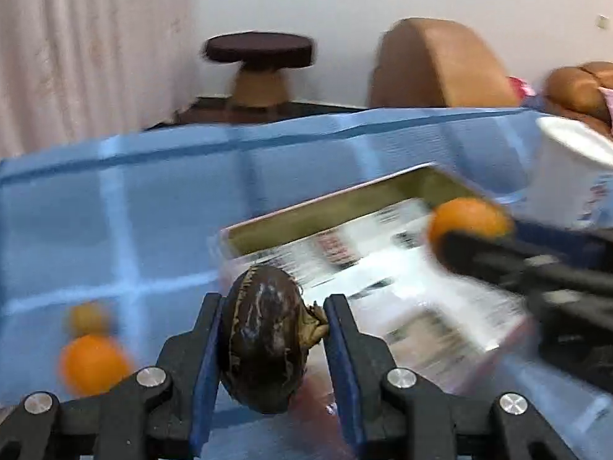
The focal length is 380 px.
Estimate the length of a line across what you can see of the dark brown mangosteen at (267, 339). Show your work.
Physical size: about 2.8 cm
Edges: (221, 315), (307, 361)
Apparent size = sqrt((307 - 221)^2 + (361 - 315)^2) = 98 px
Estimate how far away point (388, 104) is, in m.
1.778
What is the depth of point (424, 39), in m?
1.196
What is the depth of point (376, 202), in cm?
29.4
